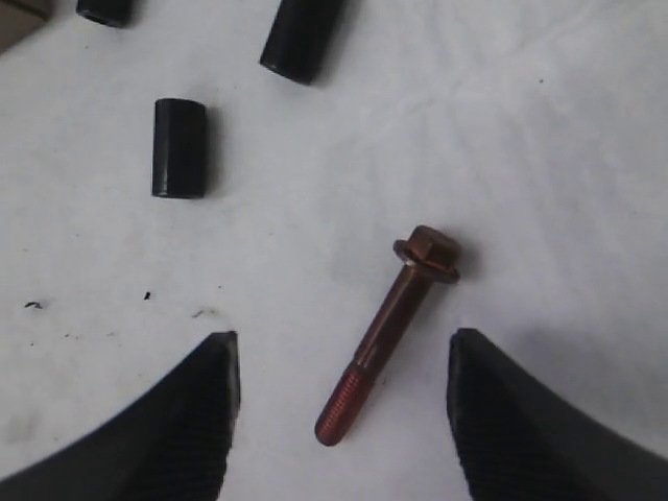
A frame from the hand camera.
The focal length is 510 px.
1. What's the z-distance of the spot at [585, 120] from the camera?
14.3 centimeters
2. Now find how far the spot at [157, 425] is from the bolt seen at [391, 333].
8.6 centimeters
3. Report the depth value at the bolt seen at [391, 333].
15.1 centimeters
4. Which is farther out, the spot at [334, 442] or the spot at [601, 332]?
the spot at [334, 442]
5. Estimate how far the spot at [334, 442] lies from the spot at [585, 120] in the physical scene.
12.1 centimeters
6. Q: distance between the spot at [601, 332] and the spot at [501, 474]?
6.6 centimeters
7. Between the spot at [527, 61] and the spot at [157, 400], what's the distance?
13.3 centimeters
